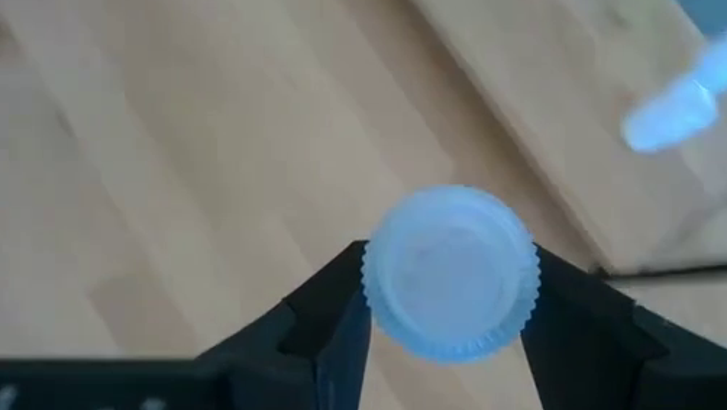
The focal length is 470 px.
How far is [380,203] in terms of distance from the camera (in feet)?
1.232

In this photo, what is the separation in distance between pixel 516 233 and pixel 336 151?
30.5 cm

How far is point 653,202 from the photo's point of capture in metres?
0.335

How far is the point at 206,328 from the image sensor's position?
35.3cm

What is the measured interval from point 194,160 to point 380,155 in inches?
5.71

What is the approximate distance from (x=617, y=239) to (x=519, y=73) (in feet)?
0.477

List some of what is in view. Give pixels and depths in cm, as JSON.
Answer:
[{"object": "white ribbed cap", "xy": [449, 274], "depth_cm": 8.3}]

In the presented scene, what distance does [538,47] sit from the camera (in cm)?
35.7

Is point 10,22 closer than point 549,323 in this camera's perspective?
No

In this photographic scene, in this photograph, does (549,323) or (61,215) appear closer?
(549,323)

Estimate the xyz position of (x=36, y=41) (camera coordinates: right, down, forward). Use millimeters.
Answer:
(-260, -131, 387)

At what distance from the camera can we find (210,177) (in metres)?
0.373

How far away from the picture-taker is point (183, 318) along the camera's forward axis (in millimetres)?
354

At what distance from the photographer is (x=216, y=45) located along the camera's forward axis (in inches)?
15.48

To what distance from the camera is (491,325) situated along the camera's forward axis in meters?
0.081

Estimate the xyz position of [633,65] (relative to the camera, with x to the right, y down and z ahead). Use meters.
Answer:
(0.218, -0.112, 0.356)

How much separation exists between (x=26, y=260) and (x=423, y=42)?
13.72 inches

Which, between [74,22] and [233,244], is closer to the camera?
[233,244]
